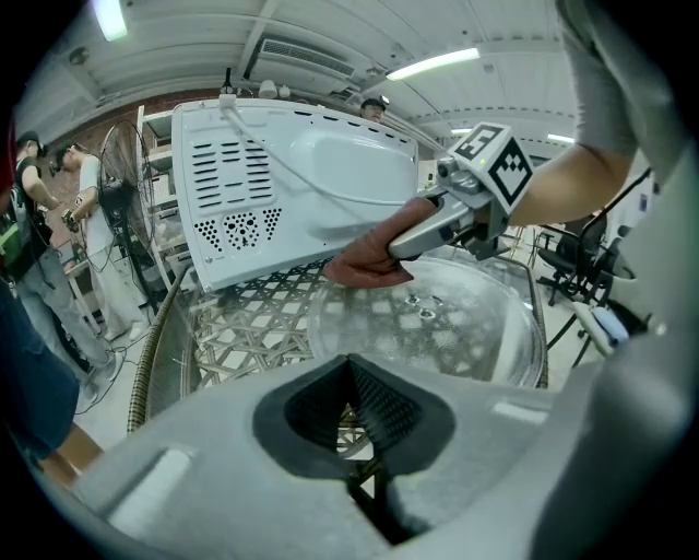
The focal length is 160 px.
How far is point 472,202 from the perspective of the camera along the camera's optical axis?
0.135 metres

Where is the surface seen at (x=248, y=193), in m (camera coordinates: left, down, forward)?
(0.126, -0.107, 0.178)

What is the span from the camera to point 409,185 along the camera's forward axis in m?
0.312

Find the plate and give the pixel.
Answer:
[465, 316]

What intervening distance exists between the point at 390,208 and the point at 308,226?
16.5 cm

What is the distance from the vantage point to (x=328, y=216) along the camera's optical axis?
0.240m

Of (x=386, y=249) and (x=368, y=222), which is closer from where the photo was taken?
(x=386, y=249)

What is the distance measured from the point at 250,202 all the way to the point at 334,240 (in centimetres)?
14.2

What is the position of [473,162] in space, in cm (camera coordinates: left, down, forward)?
(-12.2, -11.2, 11.8)

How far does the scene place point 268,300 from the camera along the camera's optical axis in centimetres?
22.5

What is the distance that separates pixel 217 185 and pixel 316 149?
133mm

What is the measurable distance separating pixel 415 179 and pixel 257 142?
31.8cm

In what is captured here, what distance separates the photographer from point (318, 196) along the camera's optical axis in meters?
0.220

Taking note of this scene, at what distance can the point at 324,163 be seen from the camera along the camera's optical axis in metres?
0.199

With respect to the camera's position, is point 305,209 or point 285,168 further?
point 305,209

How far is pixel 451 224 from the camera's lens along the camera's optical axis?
15.5 cm

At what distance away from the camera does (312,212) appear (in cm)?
23.1

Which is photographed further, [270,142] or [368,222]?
[368,222]
